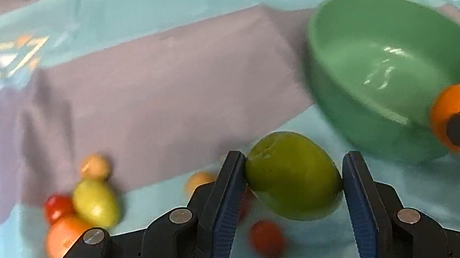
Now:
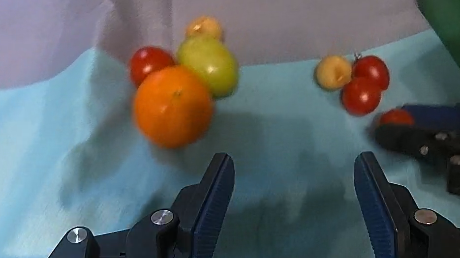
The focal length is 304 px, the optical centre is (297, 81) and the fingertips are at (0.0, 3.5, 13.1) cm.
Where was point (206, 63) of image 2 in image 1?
[92, 206]
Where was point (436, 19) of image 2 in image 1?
[320, 91]
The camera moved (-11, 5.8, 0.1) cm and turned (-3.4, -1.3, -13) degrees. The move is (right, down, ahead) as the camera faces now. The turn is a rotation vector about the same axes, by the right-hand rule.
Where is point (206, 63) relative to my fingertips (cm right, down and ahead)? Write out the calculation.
Match in image 1: (92, 206)
Lens distortion: too large to triangulate
Depth by eye ~ 18.0 cm
Right of the camera ~ -5.6 cm
Down from the camera ~ -1.1 cm
Offset = (right, down, depth) - fingertips = (-5.6, -1.1, 18.0) - (0.0, 3.5, 13.1) = (-5.6, -4.6, 4.9) cm
Is that point where the fingertips would close? no
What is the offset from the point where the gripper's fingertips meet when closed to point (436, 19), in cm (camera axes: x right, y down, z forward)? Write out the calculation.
Match in image 1: (320, 91)
Lens distortion: too large to triangulate
Depth by eye ~ 26.9 cm
Right of the camera ~ 13.5 cm
Down from the camera ~ -6.0 cm
Offset = (right, down, depth) - fingertips = (13.5, -6.0, 26.9) - (0.0, 3.5, 13.1) = (13.5, -9.5, 13.8) cm
Is that point where the fingertips would close? no
